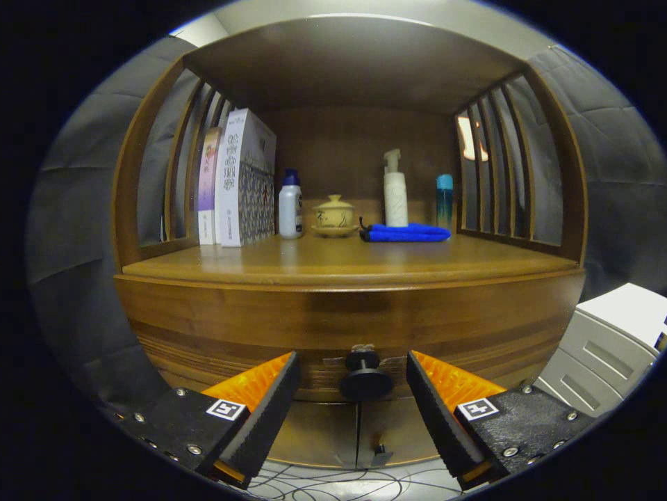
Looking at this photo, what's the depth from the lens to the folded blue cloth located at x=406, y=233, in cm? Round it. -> 33 cm.
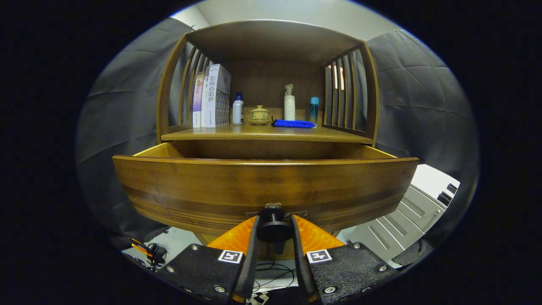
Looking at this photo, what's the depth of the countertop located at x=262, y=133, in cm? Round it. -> 28 cm.
